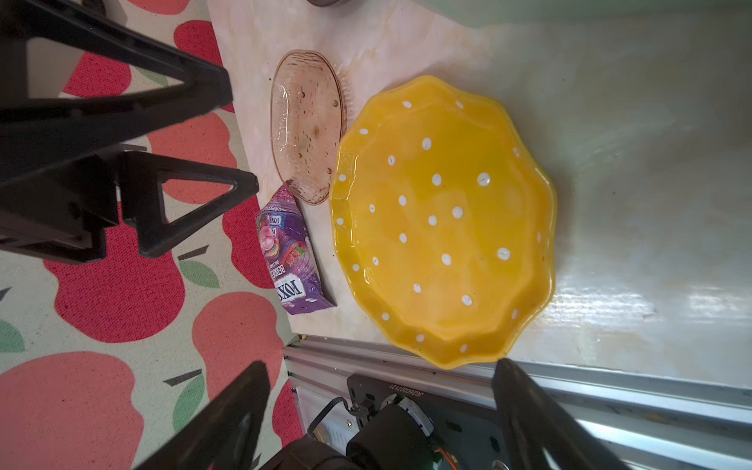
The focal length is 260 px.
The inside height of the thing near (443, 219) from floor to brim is 1.7 centimeters.
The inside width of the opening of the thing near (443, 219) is 18.6 centimeters.
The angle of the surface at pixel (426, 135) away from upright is 89°.
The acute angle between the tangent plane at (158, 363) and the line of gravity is 2°.
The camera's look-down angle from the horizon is 43°.
